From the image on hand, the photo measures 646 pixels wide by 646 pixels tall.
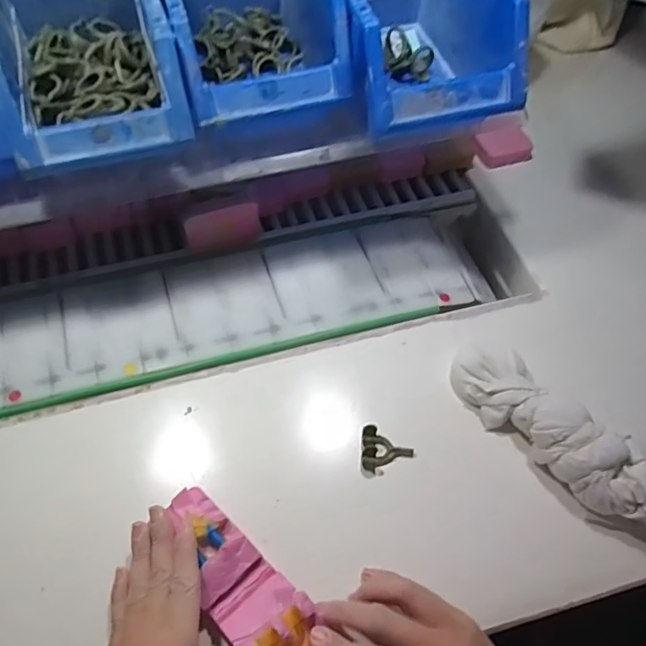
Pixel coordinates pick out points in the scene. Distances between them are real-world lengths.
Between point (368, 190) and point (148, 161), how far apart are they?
248mm

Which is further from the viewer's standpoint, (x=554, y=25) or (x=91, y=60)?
(x=554, y=25)

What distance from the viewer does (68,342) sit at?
43.3cm

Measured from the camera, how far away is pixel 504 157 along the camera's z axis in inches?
23.92

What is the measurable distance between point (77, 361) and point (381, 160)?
36.8cm

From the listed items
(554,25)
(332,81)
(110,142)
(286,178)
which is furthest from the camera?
(554,25)

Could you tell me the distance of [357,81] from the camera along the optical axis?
0.433 metres

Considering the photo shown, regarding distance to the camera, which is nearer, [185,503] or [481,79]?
[185,503]

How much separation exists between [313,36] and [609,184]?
0.361 metres

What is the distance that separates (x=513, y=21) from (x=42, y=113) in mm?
348

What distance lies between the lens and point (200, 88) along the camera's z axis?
0.398m

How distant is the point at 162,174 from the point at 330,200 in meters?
0.202

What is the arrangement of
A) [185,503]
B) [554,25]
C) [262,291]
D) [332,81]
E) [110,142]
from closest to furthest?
[185,503], [110,142], [332,81], [262,291], [554,25]

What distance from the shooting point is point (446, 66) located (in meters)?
0.511

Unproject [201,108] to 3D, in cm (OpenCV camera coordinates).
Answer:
(-9.0, -14.7, 39.9)

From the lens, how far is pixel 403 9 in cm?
54.3

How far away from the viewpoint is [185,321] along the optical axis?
17.93 inches

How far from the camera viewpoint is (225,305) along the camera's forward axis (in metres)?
0.467

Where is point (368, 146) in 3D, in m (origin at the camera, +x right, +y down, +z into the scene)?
(0.034, -0.135, 0.453)

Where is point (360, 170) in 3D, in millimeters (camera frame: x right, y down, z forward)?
(36, -149, 581)

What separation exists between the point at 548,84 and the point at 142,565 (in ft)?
2.368

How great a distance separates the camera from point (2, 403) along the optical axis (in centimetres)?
39.7
